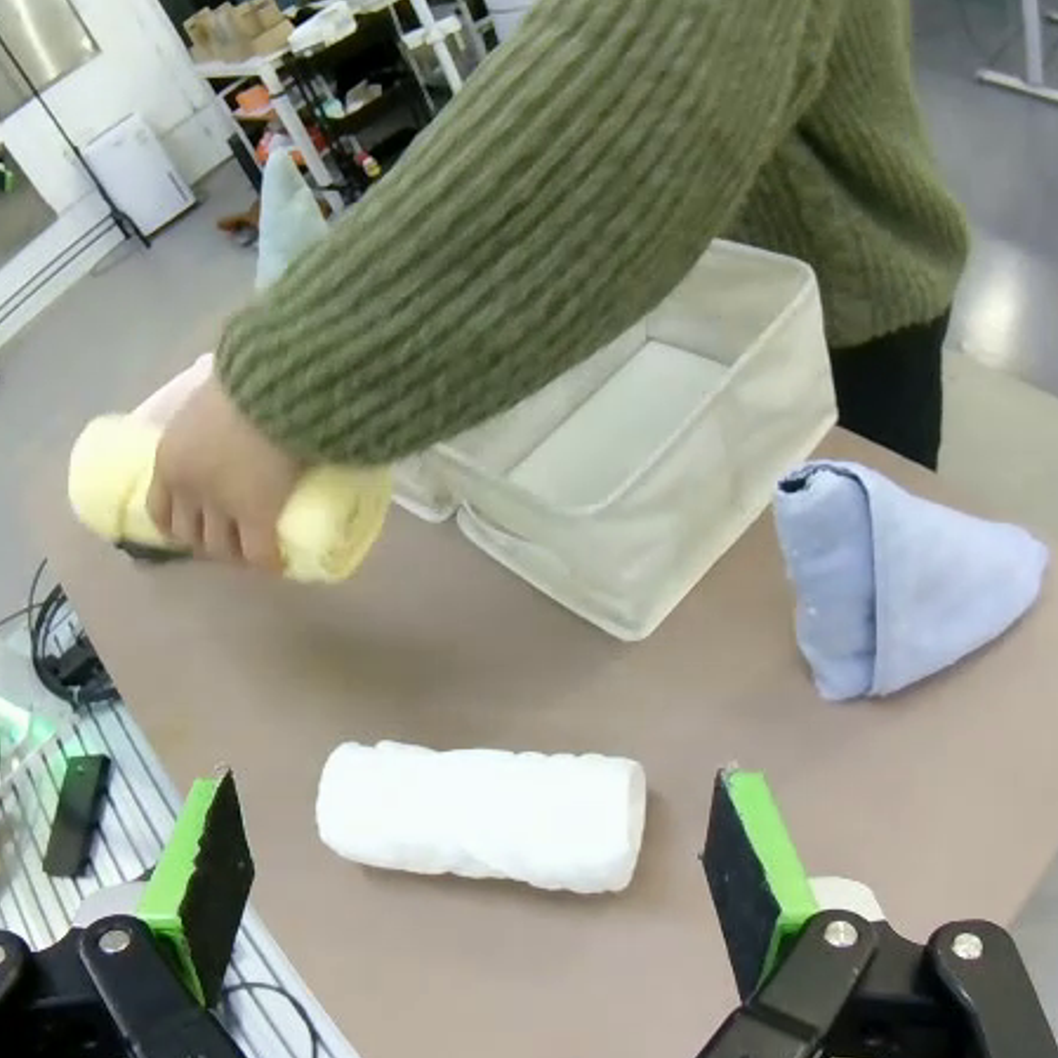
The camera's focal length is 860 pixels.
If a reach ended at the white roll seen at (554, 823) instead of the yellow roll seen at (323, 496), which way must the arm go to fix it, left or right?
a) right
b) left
b)
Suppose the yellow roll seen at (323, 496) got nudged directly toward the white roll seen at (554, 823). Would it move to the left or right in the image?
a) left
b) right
b)
